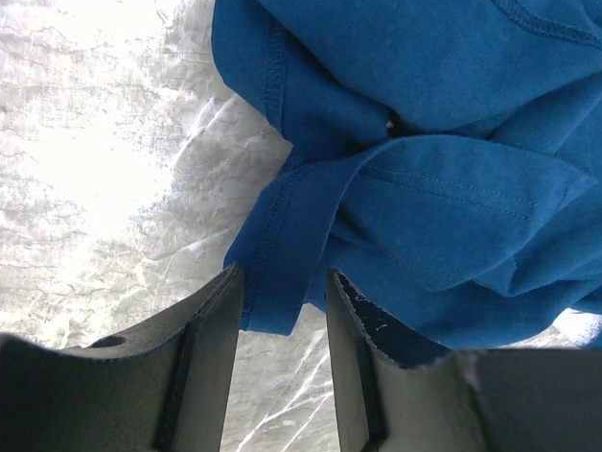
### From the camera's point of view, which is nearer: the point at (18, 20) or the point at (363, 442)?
The point at (363, 442)

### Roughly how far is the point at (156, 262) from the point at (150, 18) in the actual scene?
~4 inches

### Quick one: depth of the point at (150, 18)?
~5 inches

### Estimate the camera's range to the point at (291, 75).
~5 inches

